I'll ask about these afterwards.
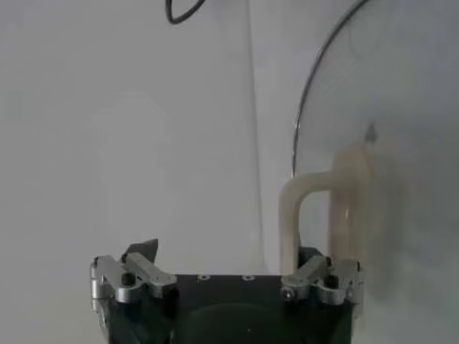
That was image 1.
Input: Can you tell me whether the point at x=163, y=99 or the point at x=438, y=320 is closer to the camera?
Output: The point at x=438, y=320.
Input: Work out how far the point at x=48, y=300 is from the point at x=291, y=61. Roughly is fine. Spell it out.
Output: Fifty centimetres.
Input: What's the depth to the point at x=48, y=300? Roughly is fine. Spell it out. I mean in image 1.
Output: Forty-seven centimetres.
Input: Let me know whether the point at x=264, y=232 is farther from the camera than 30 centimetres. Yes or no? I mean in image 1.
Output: Yes.
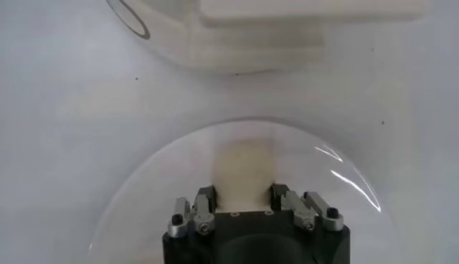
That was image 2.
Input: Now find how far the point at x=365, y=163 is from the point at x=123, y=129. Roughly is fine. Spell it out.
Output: Twenty-eight centimetres.
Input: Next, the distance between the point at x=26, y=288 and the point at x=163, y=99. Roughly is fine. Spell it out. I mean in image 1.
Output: Thirty-seven centimetres.
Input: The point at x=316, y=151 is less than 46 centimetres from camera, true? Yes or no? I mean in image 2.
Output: Yes.
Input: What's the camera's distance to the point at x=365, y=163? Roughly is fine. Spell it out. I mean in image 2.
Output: Twenty-eight centimetres.
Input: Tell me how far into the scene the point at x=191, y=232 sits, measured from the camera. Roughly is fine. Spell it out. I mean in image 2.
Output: Fifteen centimetres.
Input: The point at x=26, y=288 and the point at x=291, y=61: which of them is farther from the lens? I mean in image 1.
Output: The point at x=26, y=288.
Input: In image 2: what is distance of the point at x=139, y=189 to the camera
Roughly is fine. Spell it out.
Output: Twenty-four centimetres.
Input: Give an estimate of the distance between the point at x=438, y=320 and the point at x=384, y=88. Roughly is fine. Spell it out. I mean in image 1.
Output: Twelve centimetres.
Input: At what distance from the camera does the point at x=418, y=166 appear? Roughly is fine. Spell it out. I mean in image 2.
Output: Twenty-nine centimetres.
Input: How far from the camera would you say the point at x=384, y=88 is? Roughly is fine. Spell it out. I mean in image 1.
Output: Seventeen centimetres.
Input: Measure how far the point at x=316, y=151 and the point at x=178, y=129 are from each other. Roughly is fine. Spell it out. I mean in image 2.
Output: Fifteen centimetres.
